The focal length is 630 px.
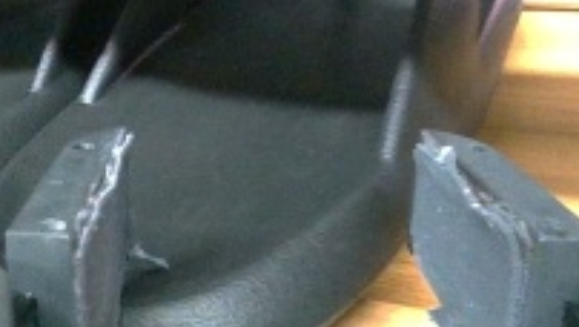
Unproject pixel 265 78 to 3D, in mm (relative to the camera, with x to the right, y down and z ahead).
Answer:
(-7, -25, 181)

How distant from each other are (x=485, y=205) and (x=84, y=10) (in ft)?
0.504

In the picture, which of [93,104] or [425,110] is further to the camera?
[93,104]

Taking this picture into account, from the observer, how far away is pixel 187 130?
16.2cm

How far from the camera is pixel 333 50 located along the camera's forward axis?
19.3cm

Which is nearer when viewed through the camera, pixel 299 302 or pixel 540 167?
pixel 299 302

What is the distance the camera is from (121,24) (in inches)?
7.49

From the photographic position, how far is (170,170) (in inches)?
5.55

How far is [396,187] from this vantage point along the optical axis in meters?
0.117

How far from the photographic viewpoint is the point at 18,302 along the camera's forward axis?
0.065 meters

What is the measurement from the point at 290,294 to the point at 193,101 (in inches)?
3.02

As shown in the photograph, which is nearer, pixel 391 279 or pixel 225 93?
pixel 391 279

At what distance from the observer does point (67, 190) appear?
7.6 centimetres

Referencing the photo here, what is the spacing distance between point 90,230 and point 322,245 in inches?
1.77

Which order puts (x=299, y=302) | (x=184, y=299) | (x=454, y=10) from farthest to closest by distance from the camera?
(x=454, y=10) → (x=299, y=302) → (x=184, y=299)

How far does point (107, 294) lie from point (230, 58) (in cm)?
12.4

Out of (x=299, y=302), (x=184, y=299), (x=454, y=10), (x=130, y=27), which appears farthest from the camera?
(x=130, y=27)

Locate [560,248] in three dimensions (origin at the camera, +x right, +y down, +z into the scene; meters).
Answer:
(0.029, 0.009, 0.072)

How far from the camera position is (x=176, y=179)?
5.35 inches

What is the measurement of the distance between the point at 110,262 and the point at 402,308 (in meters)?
0.063

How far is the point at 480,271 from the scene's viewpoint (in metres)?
0.082

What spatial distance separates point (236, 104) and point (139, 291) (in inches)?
3.31

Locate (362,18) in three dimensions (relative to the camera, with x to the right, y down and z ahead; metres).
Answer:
(0.024, -0.049, 0.212)
